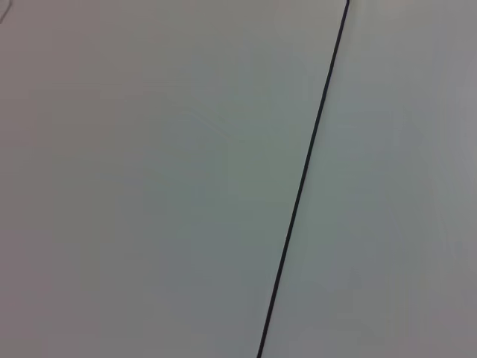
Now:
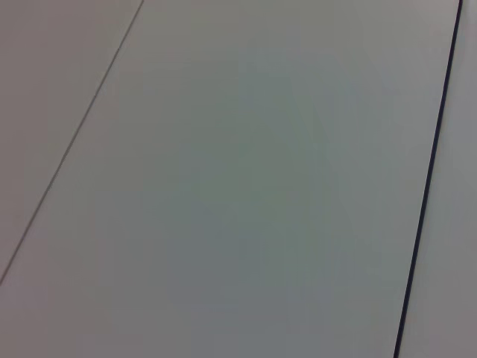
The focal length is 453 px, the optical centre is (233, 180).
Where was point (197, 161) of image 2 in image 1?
[94, 117]
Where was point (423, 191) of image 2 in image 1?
[304, 158]
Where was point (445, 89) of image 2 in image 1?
[330, 68]
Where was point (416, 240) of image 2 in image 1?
[294, 201]
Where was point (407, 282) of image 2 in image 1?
[284, 237]
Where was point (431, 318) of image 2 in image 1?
[301, 268]
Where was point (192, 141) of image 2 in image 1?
[91, 97]
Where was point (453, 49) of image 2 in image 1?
[340, 32]
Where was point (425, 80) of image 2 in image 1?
[314, 58]
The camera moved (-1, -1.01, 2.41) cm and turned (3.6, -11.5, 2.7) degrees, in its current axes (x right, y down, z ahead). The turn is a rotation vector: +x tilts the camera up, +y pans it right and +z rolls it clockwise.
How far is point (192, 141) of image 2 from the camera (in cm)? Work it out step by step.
Same point in image 1: (91, 97)
Lens distortion: small
Without the rotation = (91, 97) rotated by (-3.6, 11.5, -2.7) degrees = (184, 133)
Parallax in x = 184 − 192 = -8 px, too small to triangulate
Estimated depth ≈ 48.1 cm
